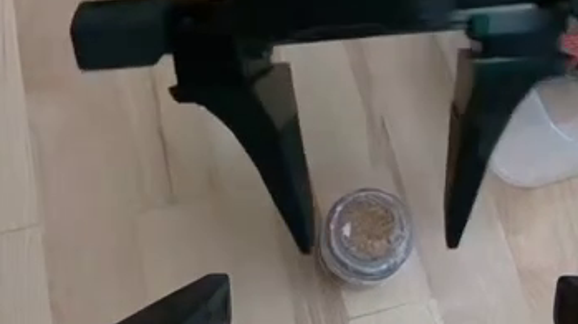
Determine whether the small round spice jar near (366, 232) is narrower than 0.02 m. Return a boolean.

False

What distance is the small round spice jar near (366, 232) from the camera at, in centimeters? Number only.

23.1

